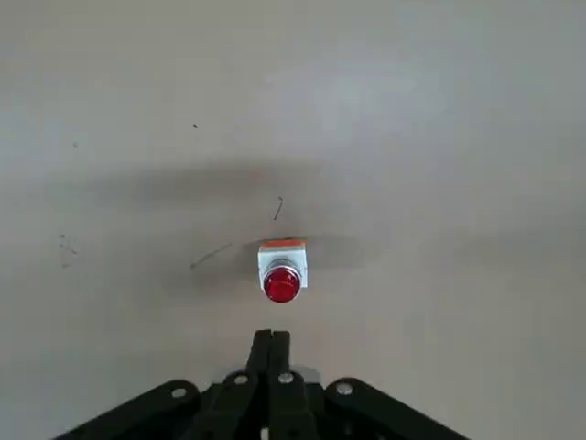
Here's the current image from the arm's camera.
object width the red switch ... 2.5 centimeters
the red switch depth estimate ... 24.4 centimeters
